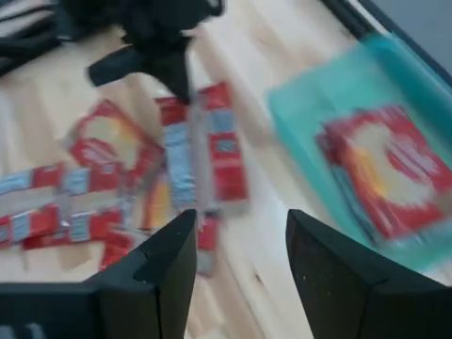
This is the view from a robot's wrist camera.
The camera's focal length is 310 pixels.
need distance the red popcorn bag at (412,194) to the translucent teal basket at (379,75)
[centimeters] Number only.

19.4

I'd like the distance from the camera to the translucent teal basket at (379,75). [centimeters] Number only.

43.1

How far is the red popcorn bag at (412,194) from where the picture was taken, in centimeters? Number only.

32.3

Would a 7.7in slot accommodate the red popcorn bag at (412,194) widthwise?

yes

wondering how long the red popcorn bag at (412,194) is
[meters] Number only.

0.153

